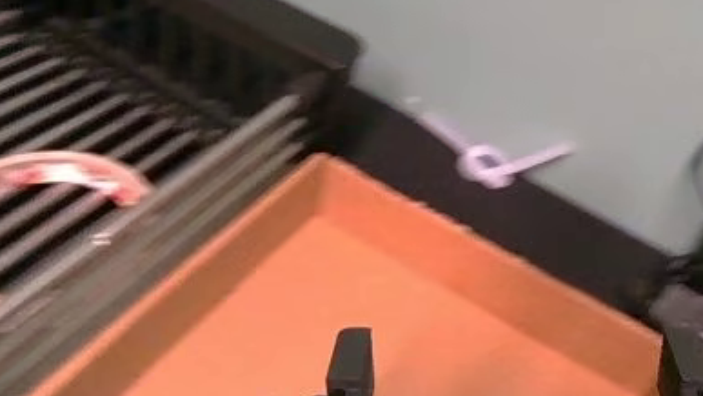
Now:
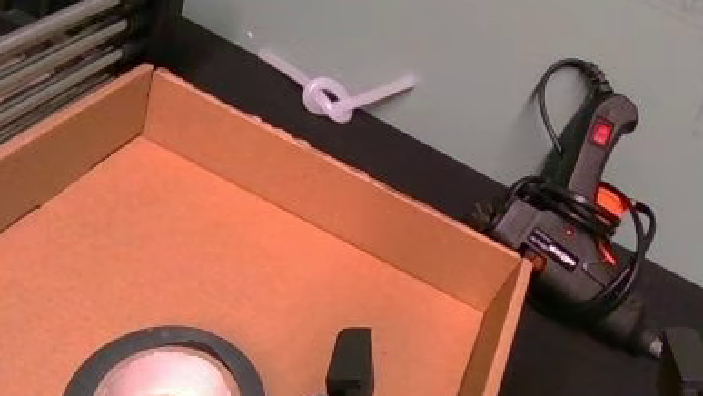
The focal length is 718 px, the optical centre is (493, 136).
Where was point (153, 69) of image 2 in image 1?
[325, 159]
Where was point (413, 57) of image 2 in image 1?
[568, 125]
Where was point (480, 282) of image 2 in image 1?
[631, 368]
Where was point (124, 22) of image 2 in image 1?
[300, 119]
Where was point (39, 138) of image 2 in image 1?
[231, 236]
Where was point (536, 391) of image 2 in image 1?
out of view
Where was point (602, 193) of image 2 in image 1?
out of view
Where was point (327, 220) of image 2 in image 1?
[485, 299]
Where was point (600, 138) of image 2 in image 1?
out of view
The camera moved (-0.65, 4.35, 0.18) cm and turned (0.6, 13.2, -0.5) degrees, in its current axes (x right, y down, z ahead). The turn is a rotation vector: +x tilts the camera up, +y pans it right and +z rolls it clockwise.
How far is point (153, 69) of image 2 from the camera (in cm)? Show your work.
Match in image 1: (325, 159)
Lens distortion: small
Corrected for the turn = (325, 159) rotated by (-0.6, -13.2, 0.5) degrees = (137, 167)
Disparity in y = 167 - 69 = 98 px
Pixels from centre = 167 - 136 = 31 px
Depth = (focal length * move down - pixels from centre * move ahead) / disparity = (718 * 4.35 - 31 * 0.18) / 98 = (3123.3 - 5.58) / 98 = 3117.72 / 98 = 31.8 cm
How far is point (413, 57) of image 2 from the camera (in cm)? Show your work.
Match in image 1: (568, 125)
Lens distortion: small
Corrected for the turn = (568, 125) rotated by (-0.6, -13.2, 0.5) degrees = (402, 132)
Disparity in y = 132 - 57 = 75 px
Pixels from centre = 132 - 136 = -4 px
Depth = (focal length * move down - pixels from centre * move ahead) / disparity = (718 * 4.35 - (-4) * 0.18) / 75 = (3123.3 - (-0.72)) / 75 = 3124.02 / 75 = 41.7 cm
